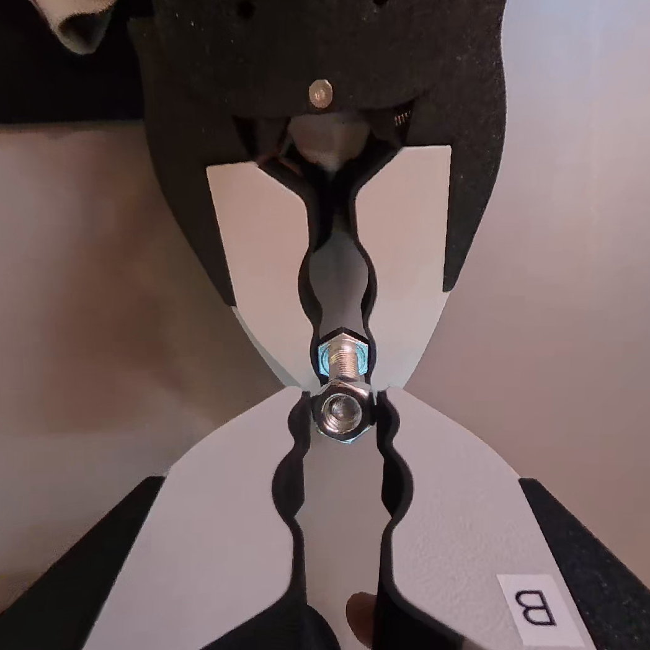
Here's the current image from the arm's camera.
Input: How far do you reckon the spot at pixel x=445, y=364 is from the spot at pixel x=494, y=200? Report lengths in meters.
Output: Roughly 0.075 meters in a straight line.
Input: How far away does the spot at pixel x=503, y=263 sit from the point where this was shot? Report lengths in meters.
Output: Approximately 0.234 meters.
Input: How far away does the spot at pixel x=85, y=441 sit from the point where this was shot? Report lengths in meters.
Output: Somewhere near 0.231 meters.
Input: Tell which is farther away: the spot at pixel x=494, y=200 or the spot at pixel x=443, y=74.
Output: The spot at pixel x=494, y=200.
